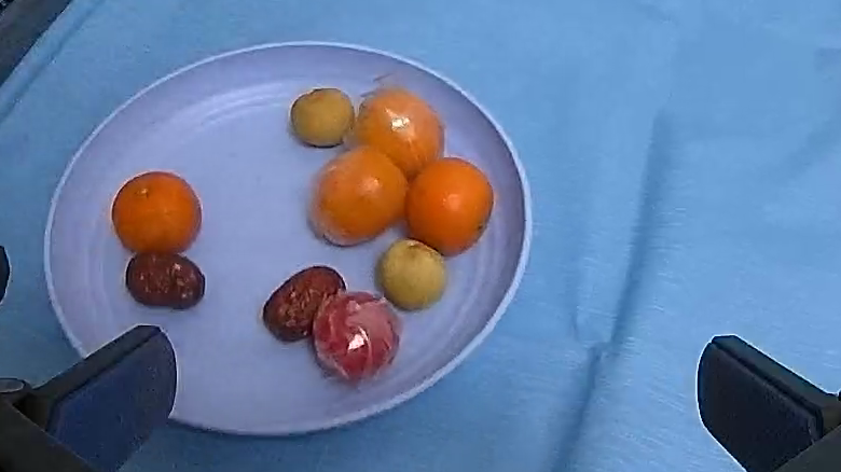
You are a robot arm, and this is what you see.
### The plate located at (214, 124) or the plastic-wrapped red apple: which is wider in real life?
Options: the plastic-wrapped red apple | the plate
the plate

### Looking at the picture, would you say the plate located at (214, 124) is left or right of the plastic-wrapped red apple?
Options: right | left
left

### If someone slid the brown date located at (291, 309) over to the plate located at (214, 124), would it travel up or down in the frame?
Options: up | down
up

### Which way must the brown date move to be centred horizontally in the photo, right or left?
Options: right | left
right

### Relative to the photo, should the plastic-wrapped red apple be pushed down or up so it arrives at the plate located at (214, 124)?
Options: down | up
up

